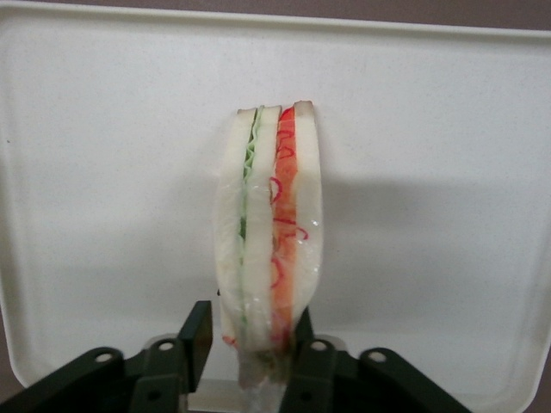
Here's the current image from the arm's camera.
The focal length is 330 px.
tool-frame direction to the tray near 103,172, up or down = up
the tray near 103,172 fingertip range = 13.8 centimetres
